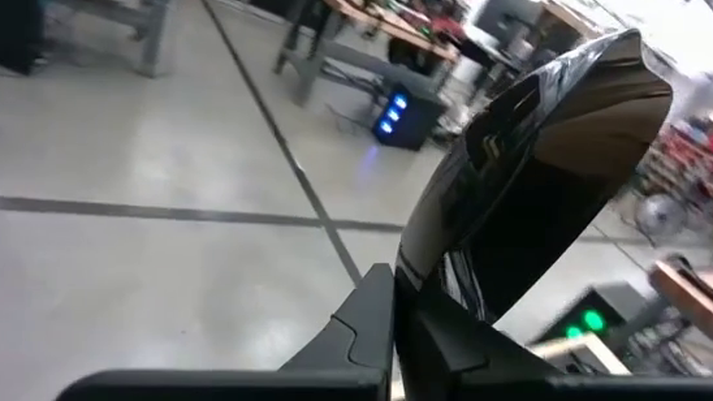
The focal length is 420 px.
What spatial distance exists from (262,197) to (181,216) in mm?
468

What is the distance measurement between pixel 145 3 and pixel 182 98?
62.0 cm

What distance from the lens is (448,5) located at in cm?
366.6

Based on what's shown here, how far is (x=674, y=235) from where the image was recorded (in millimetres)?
4517

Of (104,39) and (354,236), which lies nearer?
(354,236)

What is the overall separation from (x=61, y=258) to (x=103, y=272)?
0.439ft

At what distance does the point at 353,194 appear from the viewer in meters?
2.626

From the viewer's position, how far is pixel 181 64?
295.7 cm

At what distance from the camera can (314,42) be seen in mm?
3325

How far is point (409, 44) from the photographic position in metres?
3.508

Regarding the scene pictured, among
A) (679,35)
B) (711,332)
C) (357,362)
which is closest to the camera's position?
(357,362)

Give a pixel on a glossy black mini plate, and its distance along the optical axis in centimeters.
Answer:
[540,172], 10.2 centimeters

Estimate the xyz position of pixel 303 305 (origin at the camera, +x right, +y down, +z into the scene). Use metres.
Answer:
(-0.214, 0.426, 1.702)

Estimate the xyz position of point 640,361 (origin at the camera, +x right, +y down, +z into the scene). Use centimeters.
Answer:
(137.8, 77.9, 198.2)

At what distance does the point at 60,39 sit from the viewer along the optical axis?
2.461m

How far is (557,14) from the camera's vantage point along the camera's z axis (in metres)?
3.700

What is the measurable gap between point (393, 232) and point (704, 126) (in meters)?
4.303

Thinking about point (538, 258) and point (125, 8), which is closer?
point (538, 258)
